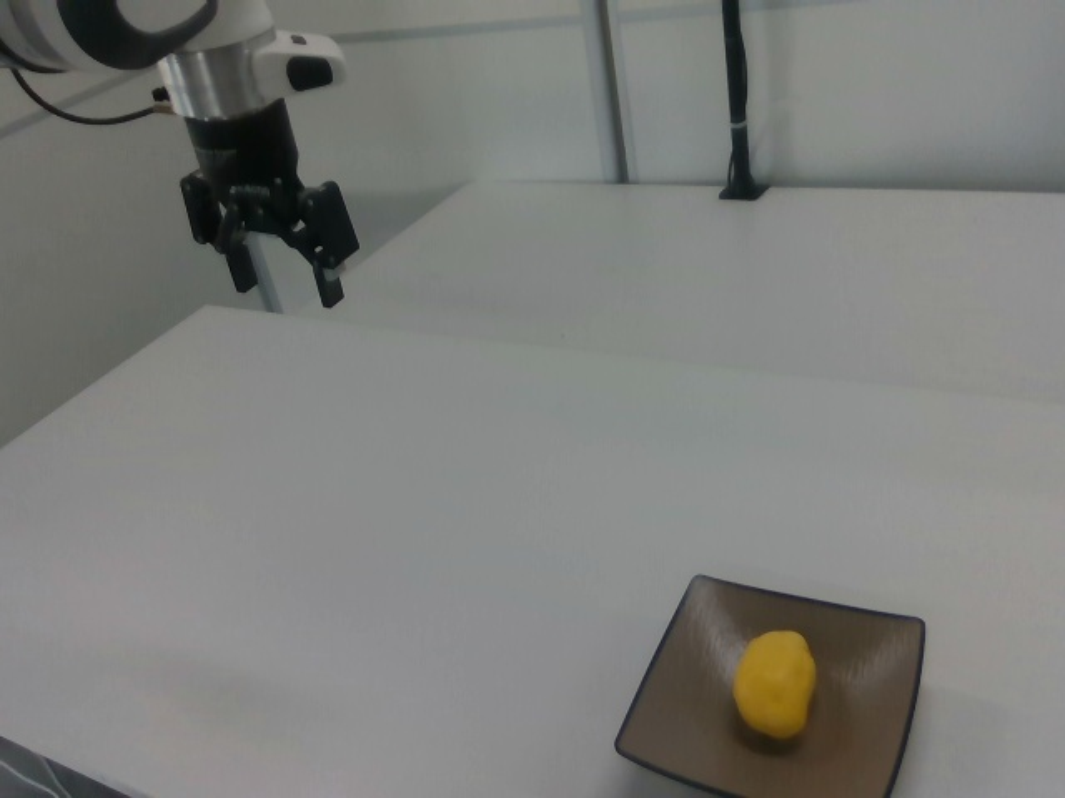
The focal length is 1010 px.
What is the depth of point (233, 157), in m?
0.751
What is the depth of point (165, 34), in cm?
63.5
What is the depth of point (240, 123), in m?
0.749
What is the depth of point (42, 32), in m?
0.617
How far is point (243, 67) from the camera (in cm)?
71.5
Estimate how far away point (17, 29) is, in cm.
62.6
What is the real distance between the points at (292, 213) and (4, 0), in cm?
24.1
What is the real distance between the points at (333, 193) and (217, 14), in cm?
15.2
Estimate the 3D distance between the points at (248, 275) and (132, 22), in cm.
28.4
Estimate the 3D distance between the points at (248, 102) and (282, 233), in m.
0.109
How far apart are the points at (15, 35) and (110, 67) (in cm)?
6.2
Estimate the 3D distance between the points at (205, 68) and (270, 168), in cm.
8.7
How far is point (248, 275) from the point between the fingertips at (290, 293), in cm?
4.5
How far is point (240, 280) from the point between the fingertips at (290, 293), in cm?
4.6
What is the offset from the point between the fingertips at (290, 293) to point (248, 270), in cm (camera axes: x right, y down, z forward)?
-3.9, -2.1, 1.2
